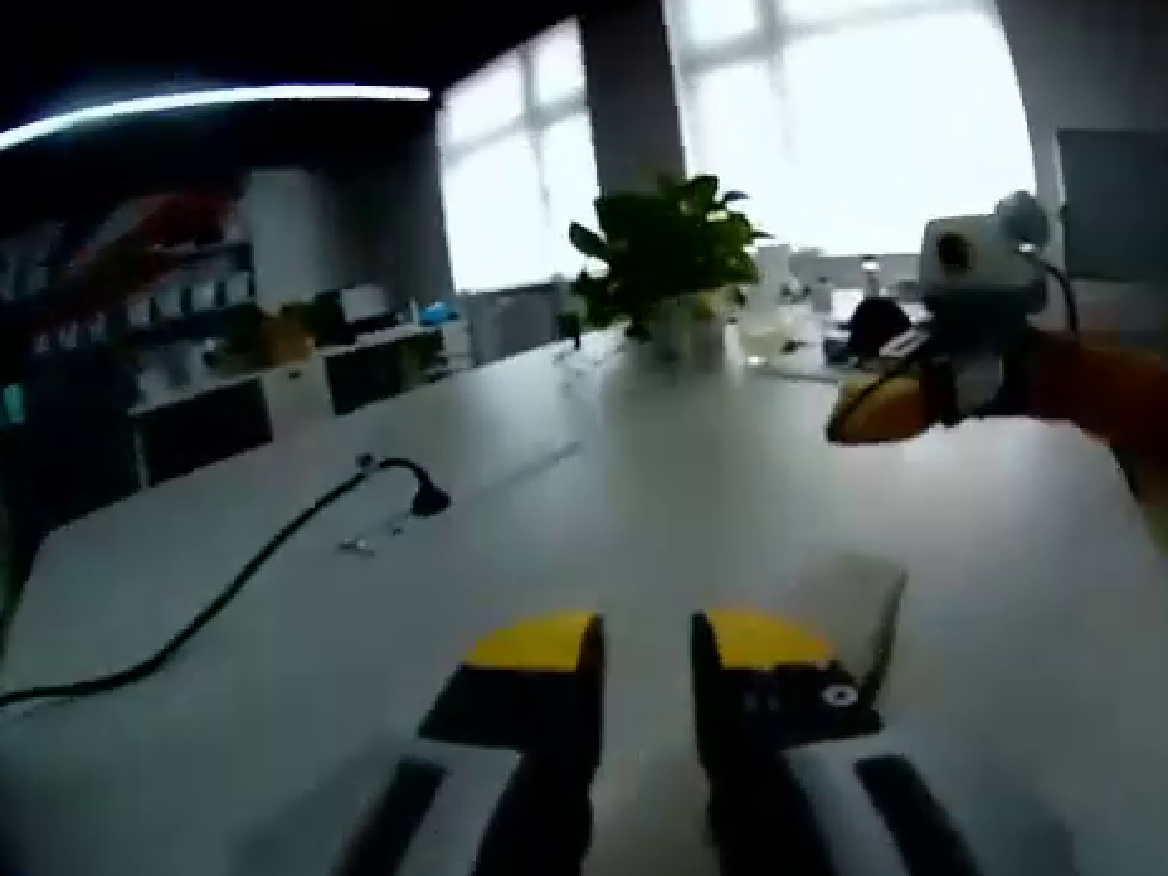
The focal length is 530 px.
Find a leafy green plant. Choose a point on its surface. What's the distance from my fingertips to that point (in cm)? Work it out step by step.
Where the fingertips would meet: pixel (641, 586), depth ≈ 12.4 cm
Leafy green plant: pixel (673, 242), depth ≈ 96.4 cm
Forward = object depth − fingertip depth = 96.4 − 12.4 = 84.0 cm
Right of the fingertips ≈ 4.2 cm
Down from the fingertips ≈ -31.3 cm
Total distance = √(forward² + right² + down²) = √(84.0² + 4.2² + (-31.3)²) = 89.7 cm
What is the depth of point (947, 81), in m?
1.77
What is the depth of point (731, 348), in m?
1.03
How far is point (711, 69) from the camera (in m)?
2.41
